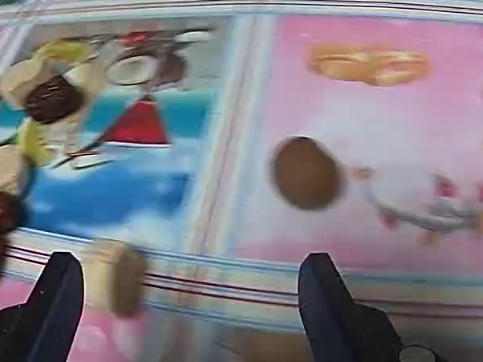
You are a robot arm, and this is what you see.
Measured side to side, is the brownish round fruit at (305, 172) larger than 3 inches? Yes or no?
No
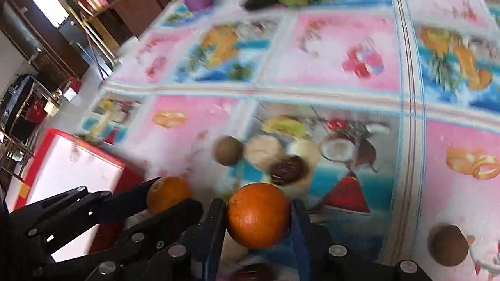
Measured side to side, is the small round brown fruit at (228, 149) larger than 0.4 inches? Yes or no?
Yes
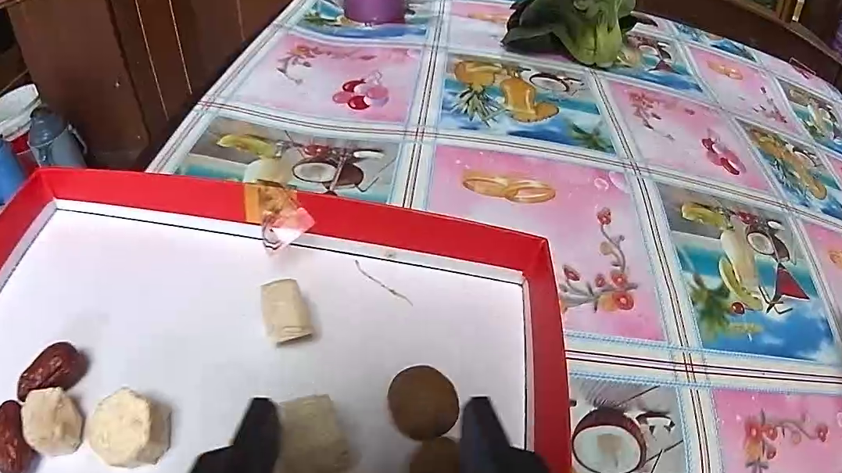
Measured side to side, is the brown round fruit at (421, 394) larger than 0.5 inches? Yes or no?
Yes
